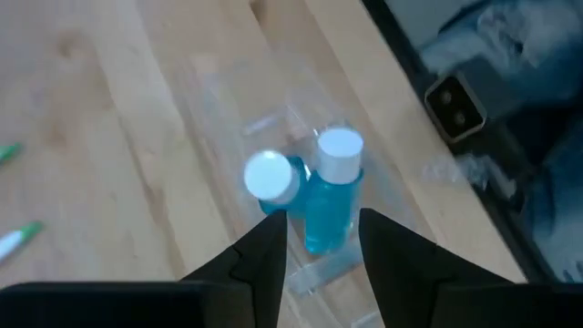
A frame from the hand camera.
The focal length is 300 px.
In image coordinates, the white cap at pixel (x=270, y=174) lies on the following side of the gripper: left.
camera-frame move from the small blue bottle at pixel (x=337, y=177) to the white cap at pixel (x=270, y=174): 3.2 cm to the left, 0.2 cm up and 1.2 cm back
